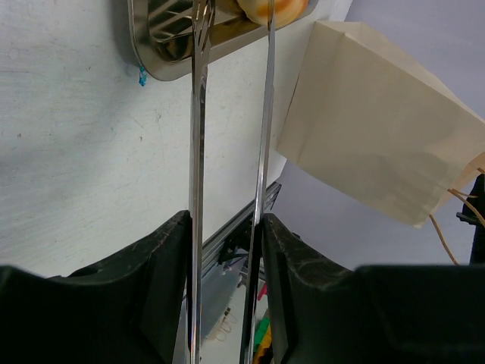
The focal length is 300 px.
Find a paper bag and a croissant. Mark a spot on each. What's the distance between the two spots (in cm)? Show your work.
Paper bag: at (376, 128), depth ≈ 40.5 cm
Croissant: at (289, 11), depth ≈ 22.6 cm
Gap in the image plane ≈ 16.1 cm
Depth gap = 40.5 − 22.6 = 17.9 cm
Straight-line distance = √(gap in the image plane² + depth gap²) = √(16.1² + 17.9²) = 24.1 cm
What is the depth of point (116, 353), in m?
0.063
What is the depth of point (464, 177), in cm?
47.3
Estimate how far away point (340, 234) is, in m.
0.900
